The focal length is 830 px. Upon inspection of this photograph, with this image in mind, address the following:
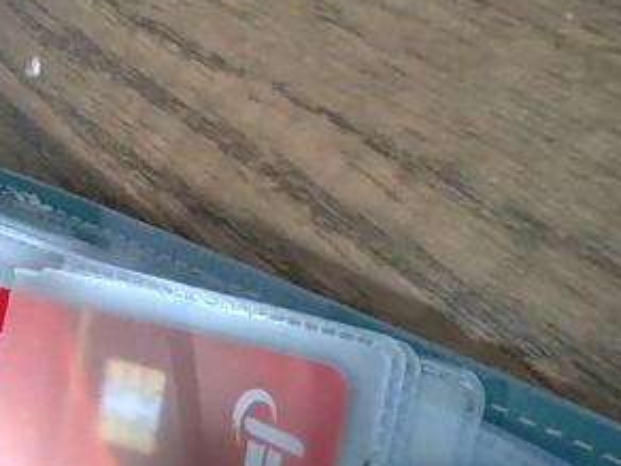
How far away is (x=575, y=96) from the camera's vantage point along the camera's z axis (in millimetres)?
92

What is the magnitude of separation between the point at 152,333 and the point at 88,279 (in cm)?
1.2

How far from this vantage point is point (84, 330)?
0.342 ft

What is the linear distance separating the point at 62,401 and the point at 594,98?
72 millimetres

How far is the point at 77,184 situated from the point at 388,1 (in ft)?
0.190

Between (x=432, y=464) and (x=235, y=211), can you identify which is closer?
(x=432, y=464)

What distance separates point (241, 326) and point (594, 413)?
39 mm

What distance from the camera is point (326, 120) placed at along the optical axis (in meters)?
0.108

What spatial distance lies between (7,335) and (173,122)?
0.128ft

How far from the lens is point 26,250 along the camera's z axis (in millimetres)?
112

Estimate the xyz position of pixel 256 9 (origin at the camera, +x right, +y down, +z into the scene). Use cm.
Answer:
(-0.8, -3.0, 11.5)

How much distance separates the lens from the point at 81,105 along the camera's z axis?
132 millimetres

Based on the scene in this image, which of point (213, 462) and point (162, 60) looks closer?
point (213, 462)

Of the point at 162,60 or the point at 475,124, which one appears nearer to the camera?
the point at 475,124

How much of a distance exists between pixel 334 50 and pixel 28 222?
0.050 m

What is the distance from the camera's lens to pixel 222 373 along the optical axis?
0.321 ft

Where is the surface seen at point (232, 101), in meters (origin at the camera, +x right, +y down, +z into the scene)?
(-0.011, -0.018, 0.116)

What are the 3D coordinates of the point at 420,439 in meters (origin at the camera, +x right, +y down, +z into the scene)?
(0.012, 0.022, 0.091)

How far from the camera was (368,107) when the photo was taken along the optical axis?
0.105 m

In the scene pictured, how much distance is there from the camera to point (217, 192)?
11.6 centimetres

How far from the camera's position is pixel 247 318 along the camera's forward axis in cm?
9.8
